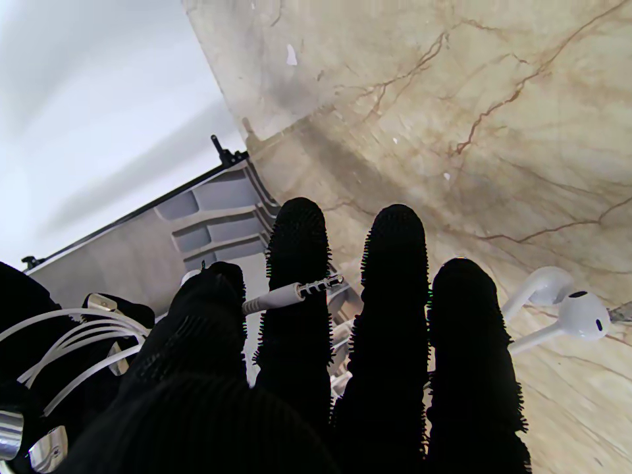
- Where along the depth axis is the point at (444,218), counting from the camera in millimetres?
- Approximately 257 millimeters.
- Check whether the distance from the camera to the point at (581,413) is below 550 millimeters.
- Yes.
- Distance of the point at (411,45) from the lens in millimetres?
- Approximately 199 millimeters.
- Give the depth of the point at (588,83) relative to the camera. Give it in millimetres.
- Approximately 132 millimeters.
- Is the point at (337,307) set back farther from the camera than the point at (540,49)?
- Yes.
